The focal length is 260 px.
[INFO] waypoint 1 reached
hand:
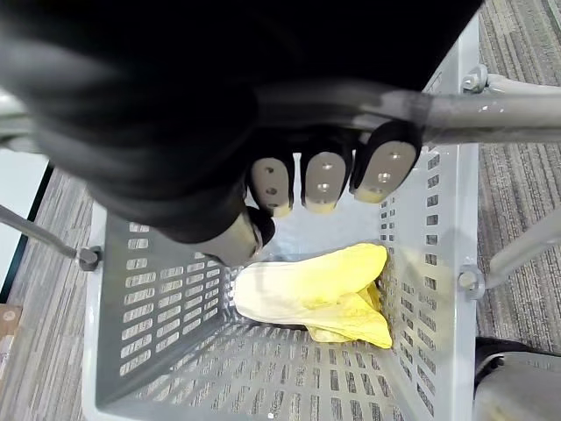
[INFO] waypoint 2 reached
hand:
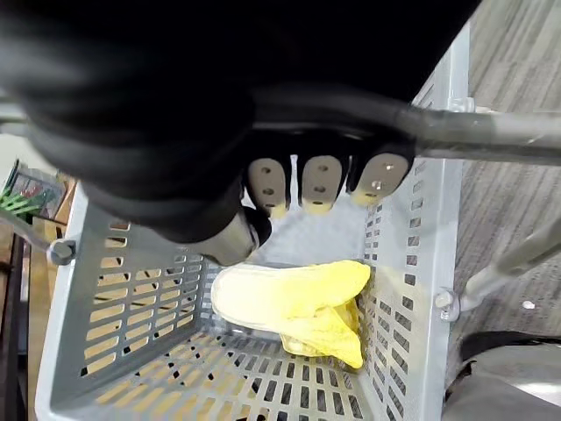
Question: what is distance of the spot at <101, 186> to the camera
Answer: approx. 0.058 m

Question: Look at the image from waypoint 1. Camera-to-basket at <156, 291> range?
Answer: approx. 0.268 m

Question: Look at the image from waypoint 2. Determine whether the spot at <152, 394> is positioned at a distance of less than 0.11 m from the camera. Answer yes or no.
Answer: no

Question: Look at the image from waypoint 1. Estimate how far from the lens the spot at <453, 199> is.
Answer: approx. 0.155 m

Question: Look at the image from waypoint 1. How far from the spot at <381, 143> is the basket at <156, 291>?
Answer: approx. 0.263 m

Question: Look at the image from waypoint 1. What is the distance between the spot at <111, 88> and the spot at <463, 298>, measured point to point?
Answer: approx. 0.184 m

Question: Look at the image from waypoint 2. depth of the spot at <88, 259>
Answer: approx. 0.209 m

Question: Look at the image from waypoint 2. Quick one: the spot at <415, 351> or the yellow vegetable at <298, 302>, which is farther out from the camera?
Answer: the yellow vegetable at <298, 302>

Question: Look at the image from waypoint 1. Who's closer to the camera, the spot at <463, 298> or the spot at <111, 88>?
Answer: the spot at <111, 88>

